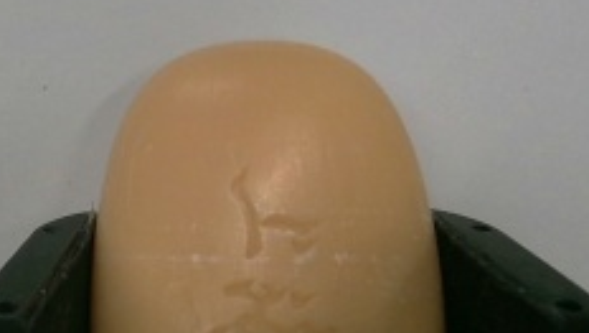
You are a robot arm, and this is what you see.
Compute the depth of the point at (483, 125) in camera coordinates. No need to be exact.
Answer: Roughly 0.13 m
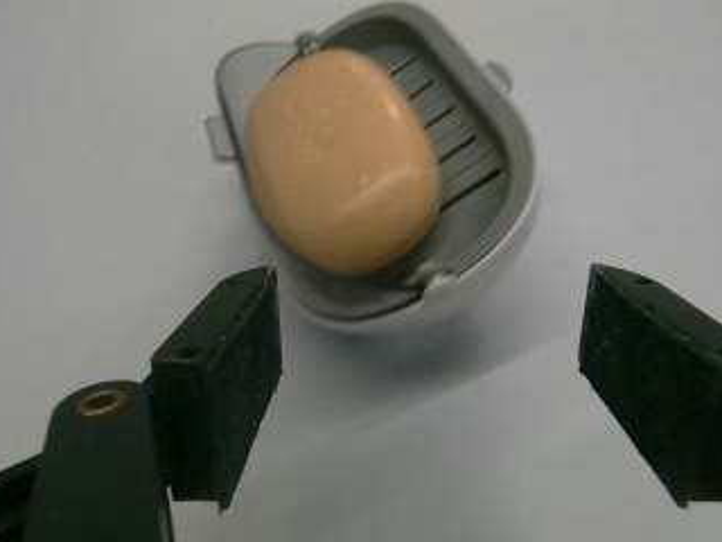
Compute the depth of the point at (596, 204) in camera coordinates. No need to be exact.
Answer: Roughly 0.20 m
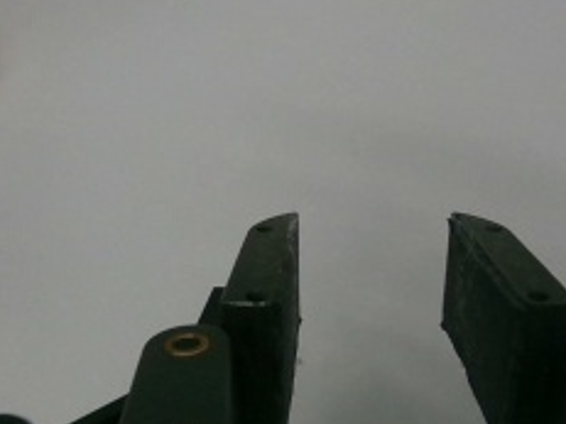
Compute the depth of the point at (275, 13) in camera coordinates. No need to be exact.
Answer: Roughly 0.21 m
